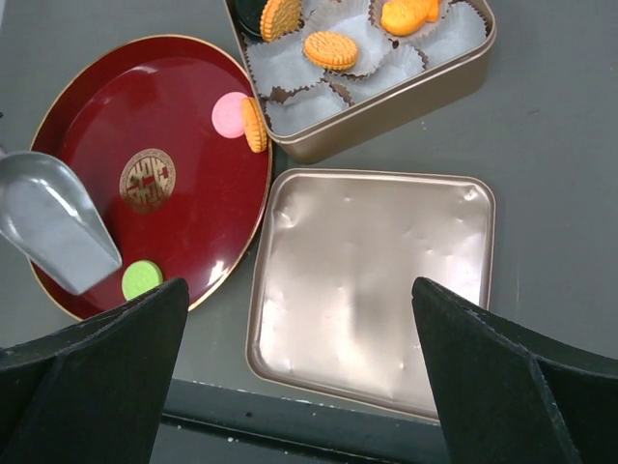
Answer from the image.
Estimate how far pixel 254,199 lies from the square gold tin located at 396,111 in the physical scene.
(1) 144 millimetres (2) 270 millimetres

1

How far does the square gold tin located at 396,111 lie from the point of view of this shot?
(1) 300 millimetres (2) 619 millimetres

1

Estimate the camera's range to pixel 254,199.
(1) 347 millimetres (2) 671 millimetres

1

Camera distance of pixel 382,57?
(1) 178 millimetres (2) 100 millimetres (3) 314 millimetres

3

